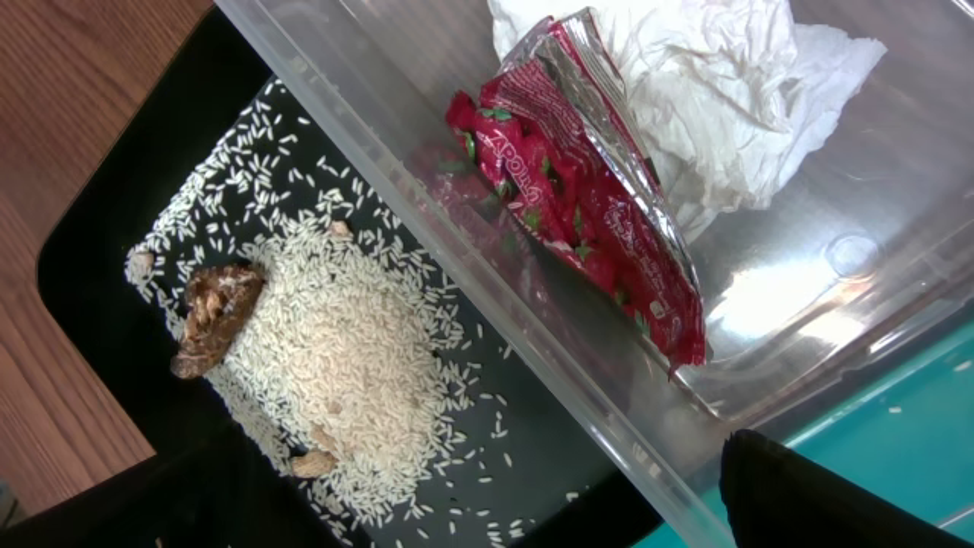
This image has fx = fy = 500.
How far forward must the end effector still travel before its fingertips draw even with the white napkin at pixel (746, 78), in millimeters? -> 105 millimeters along the approach axis.
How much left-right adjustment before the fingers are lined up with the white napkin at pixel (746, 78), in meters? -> Maybe 0.086 meters right.
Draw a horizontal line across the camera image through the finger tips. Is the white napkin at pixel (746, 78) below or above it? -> In the camera image, the white napkin at pixel (746, 78) is above the finger tips.
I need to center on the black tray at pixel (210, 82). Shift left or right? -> I'm going with left.
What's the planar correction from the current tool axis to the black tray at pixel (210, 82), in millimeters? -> It's 129 millimeters left and 52 millimeters up.
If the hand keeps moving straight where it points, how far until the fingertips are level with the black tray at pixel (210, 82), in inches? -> The black tray at pixel (210, 82): 6.8 inches.
